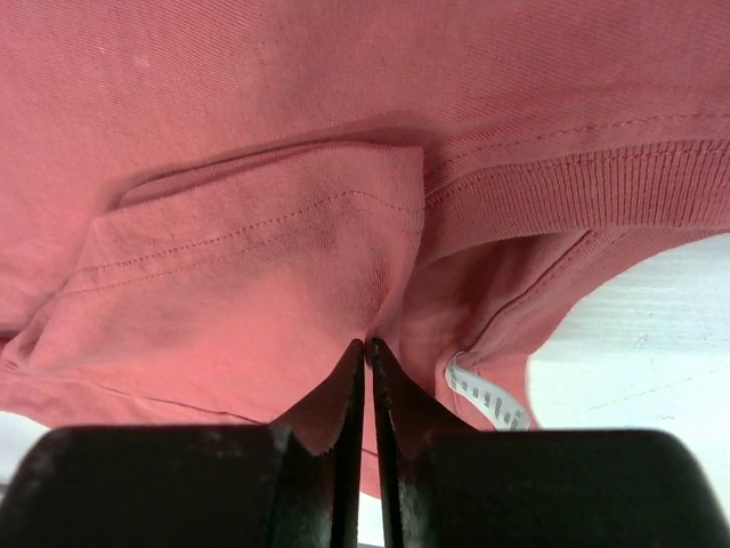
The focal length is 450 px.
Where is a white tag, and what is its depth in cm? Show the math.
Position in the image: (491, 399)
Opposite edges: (476, 407), (496, 385)
Size in pixels = sqrt((496 - 476)**2 + (407 - 385)**2) = 30 px
Actual size ~ 1.1 cm
Distance from the camera = focal length * actual size / size in pixels = 450 * 1.1 / 30 = 16.5 cm
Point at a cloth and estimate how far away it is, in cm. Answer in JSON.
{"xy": [249, 185], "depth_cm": 12.1}
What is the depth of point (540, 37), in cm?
8.5
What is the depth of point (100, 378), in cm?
22.9
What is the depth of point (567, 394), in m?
0.177
